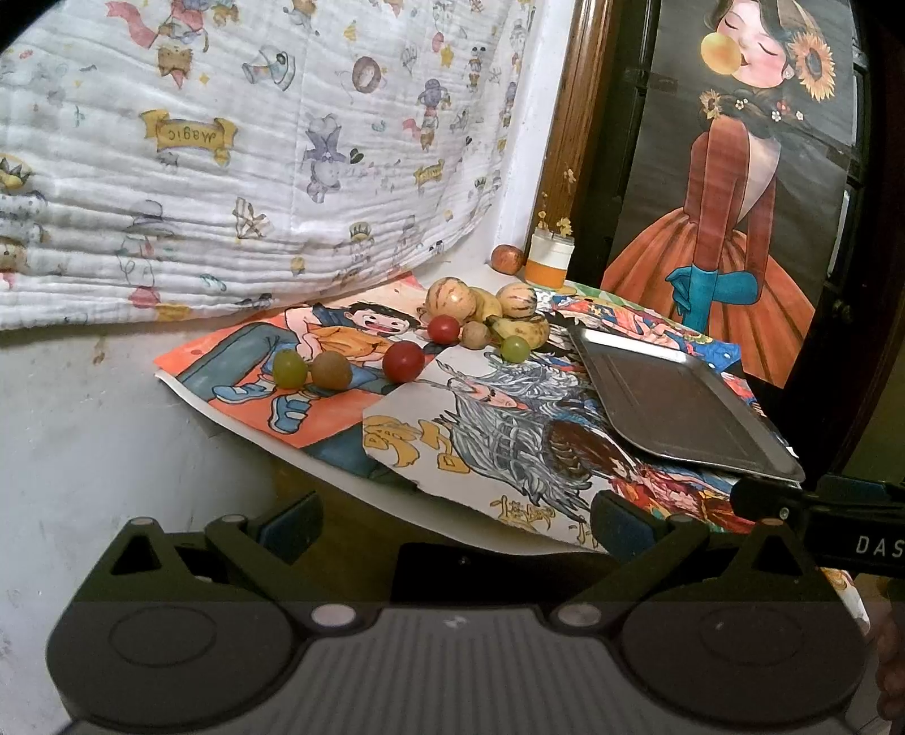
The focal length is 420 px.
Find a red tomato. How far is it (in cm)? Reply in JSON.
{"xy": [403, 360], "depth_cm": 29.1}
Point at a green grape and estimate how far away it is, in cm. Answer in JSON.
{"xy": [290, 371], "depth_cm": 25.5}
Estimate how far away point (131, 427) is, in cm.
21.8
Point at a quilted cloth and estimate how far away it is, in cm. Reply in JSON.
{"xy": [196, 156], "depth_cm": 18.7}
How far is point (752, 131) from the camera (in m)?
0.69
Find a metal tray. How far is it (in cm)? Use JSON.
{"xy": [661, 396], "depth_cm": 39.3}
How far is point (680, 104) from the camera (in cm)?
74.4
